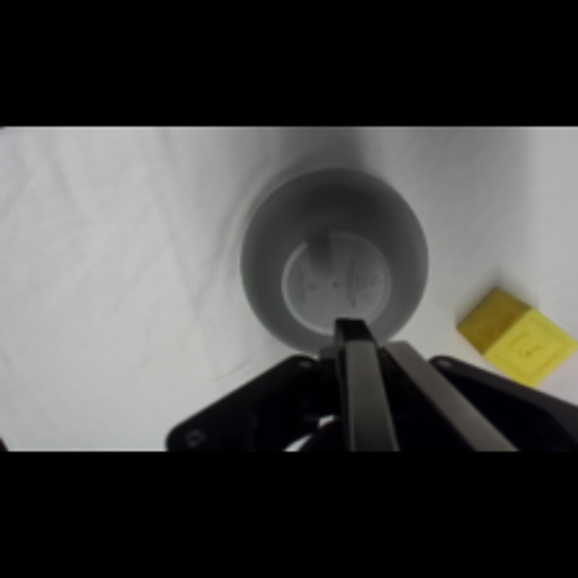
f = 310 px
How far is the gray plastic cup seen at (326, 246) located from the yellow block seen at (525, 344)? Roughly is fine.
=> around 19cm
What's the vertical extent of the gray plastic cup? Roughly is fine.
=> around 6cm
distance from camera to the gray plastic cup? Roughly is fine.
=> around 24cm
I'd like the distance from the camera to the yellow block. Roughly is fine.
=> around 26cm
